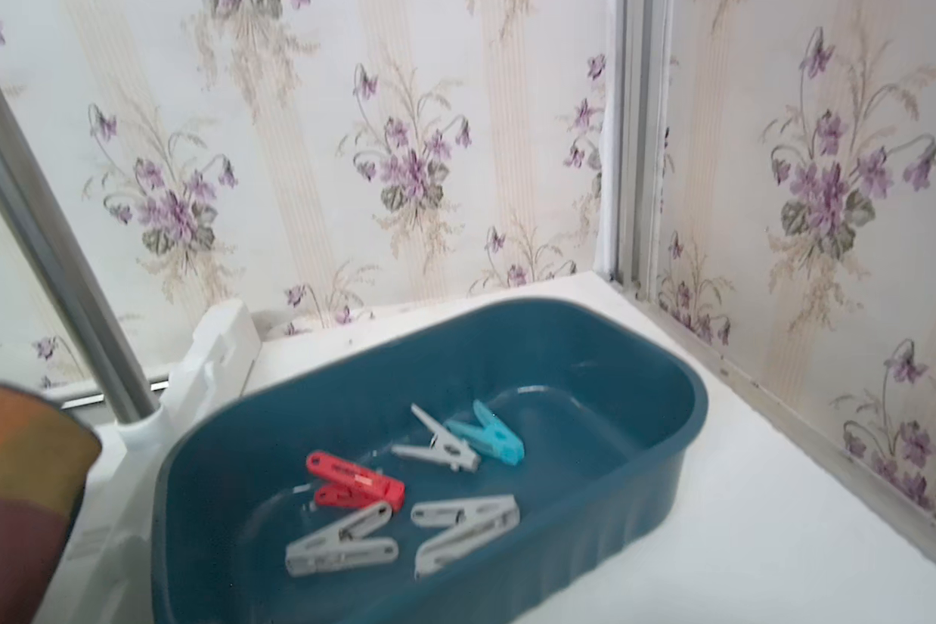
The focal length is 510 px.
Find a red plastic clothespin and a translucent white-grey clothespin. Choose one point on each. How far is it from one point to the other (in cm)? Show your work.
Red plastic clothespin: at (361, 482), depth ≈ 28.4 cm
Translucent white-grey clothespin: at (446, 451), depth ≈ 30.9 cm
Difference in the image plane ≈ 4.8 cm
Depth difference = 30.9 − 28.4 = 2.5 cm
Distance = √(difference in the image plane² + depth difference²) = √(4.8² + 2.5²) = 5.4 cm
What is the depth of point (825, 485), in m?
0.265
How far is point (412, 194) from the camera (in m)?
0.511
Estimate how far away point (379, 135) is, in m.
0.483
